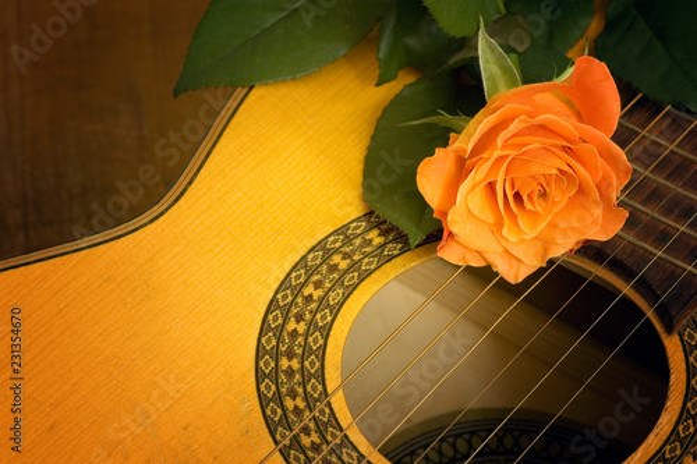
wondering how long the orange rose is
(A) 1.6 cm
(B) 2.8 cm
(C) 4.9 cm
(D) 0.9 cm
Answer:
(C) 4.9 cm
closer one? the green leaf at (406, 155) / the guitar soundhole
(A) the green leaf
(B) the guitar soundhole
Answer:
(A) the green leaf
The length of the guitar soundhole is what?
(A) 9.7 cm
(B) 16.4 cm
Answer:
(A) 9.7 cm
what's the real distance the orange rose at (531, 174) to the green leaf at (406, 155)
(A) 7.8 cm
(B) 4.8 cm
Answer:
(B) 4.8 cm
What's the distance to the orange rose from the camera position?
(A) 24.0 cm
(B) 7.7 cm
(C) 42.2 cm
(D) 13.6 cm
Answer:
(A) 24.0 cm
